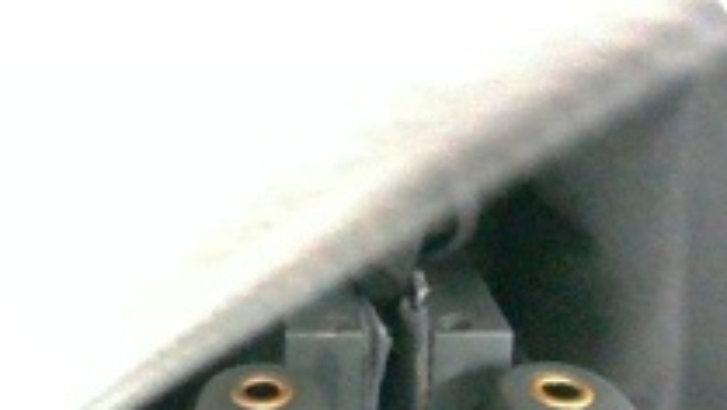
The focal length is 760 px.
Query: Give me the range from the camera to the point at x=718, y=310.
A: 17 cm B: 35 cm C: 68 cm D: 9 cm
Result: A: 17 cm
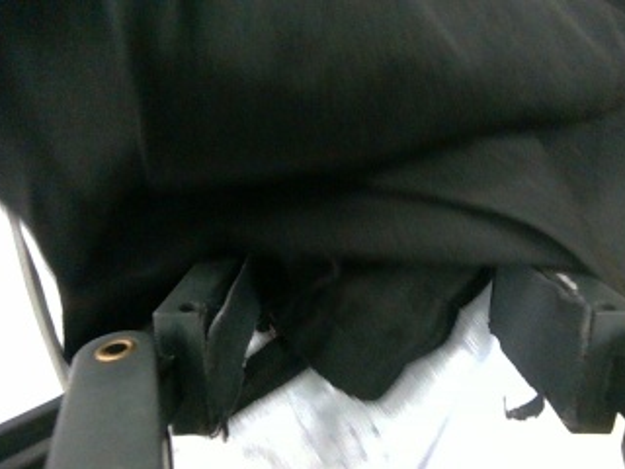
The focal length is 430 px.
Query: Give me the range from the camera to the point at x=418, y=389.
A: 12 cm B: 24 cm
Result: A: 12 cm
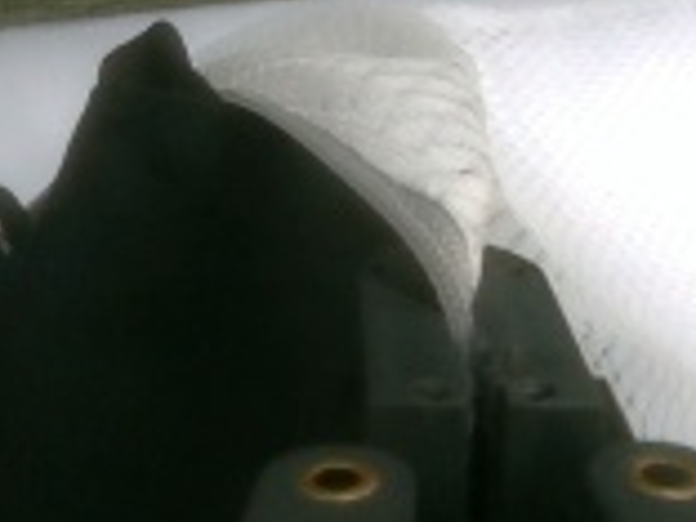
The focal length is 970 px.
Query: Give me the range from the camera to the point at x=635, y=100.
A: 39 cm B: 22 cm C: 67 cm
Result: A: 39 cm
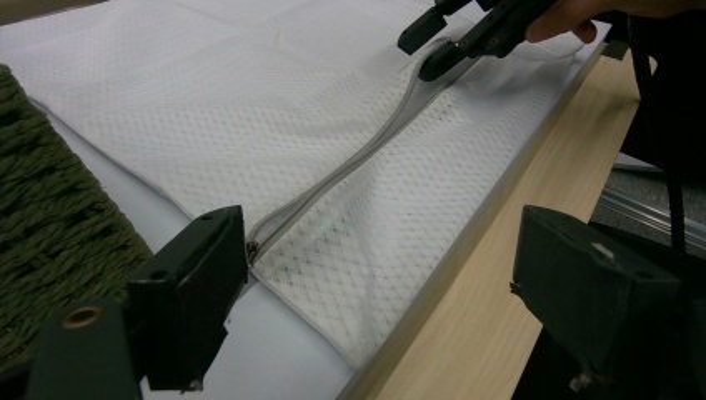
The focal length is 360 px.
Query: Give me the range from the camera to the point at x=463, y=329.
A: 29 cm B: 19 cm
Result: B: 19 cm
